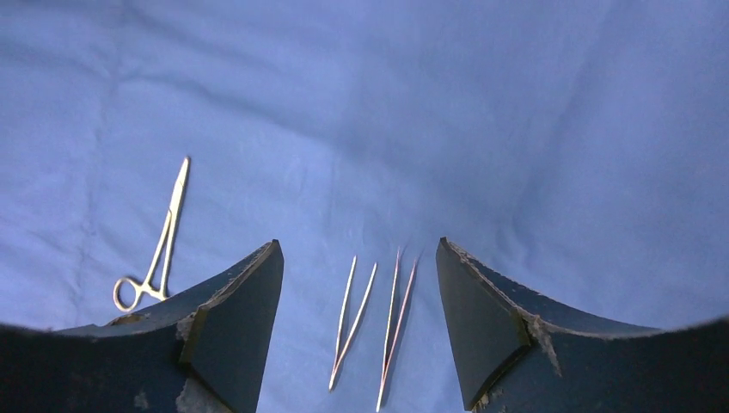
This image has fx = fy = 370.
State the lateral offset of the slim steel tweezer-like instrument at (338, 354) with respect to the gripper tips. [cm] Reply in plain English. The side-to-side move that centers the gripper on the slim steel tweezer-like instrument at (338, 354) is 1.6cm left.
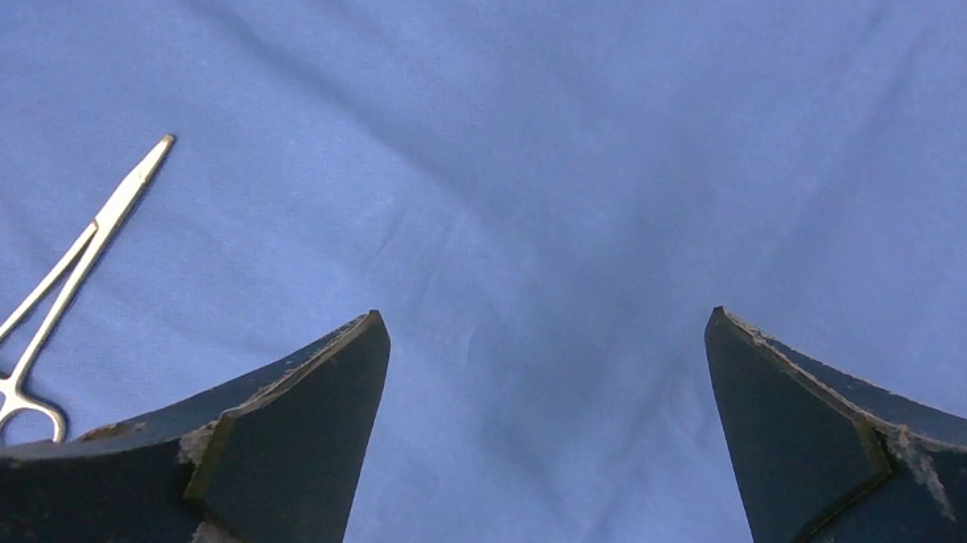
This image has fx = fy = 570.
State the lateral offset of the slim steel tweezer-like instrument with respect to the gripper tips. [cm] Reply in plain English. The side-to-side move that centers the gripper on the slim steel tweezer-like instrument is 17.7cm left.
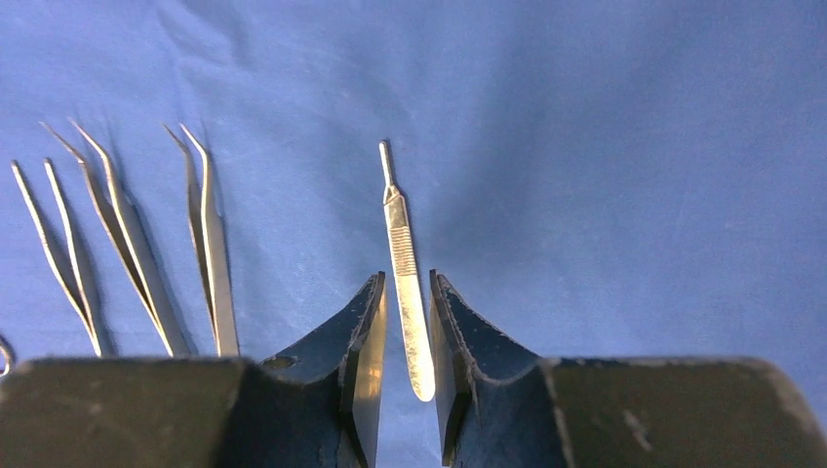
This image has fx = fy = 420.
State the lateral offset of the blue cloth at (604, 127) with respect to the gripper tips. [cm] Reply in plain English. The side-to-side move that centers the gripper on the blue cloth is 6.8cm right.
